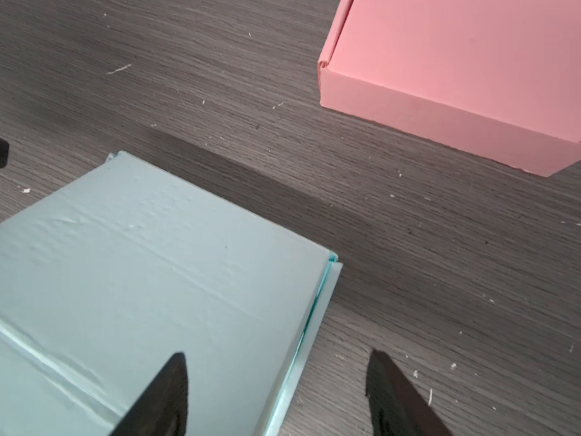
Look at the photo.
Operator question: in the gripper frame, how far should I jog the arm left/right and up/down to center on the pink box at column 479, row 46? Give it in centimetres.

Shift 10.8cm right and 7.3cm up.

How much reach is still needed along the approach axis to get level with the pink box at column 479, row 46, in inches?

Roughly 5.1in ahead of the tips.

